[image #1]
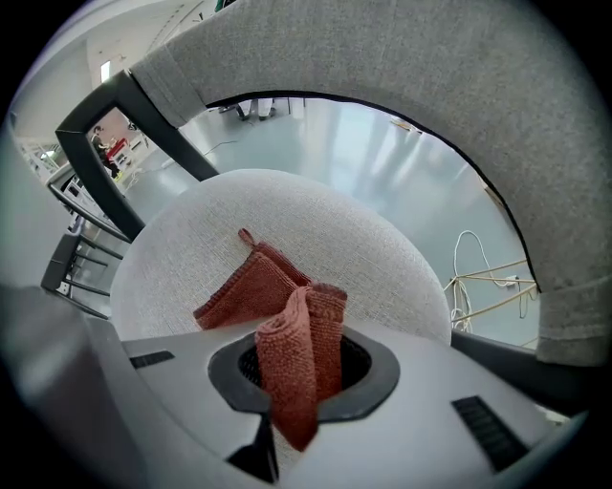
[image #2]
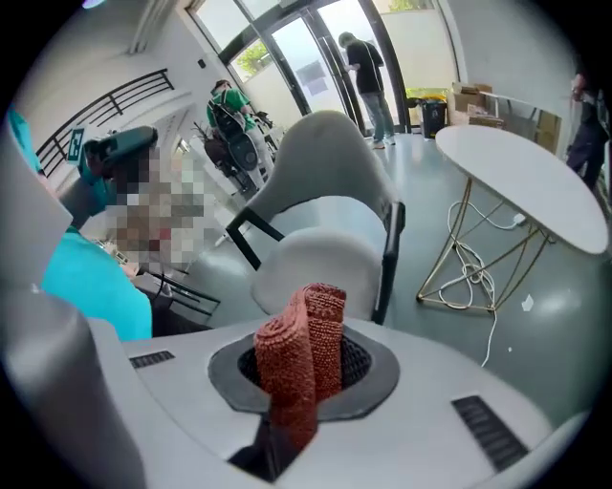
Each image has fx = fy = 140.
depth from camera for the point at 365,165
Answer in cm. Approximately 31.9 centimetres.
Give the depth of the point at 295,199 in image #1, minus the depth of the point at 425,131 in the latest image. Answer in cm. -122.9 centimetres.
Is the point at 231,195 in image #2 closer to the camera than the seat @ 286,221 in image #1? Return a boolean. False
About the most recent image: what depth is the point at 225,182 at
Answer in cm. Approximately 311.1 centimetres.
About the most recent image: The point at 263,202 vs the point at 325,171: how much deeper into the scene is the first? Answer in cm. Approximately 8.0 centimetres.
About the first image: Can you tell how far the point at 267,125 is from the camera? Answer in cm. Approximately 119.7 centimetres.
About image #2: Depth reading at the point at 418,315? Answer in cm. Approximately 55.2 centimetres.
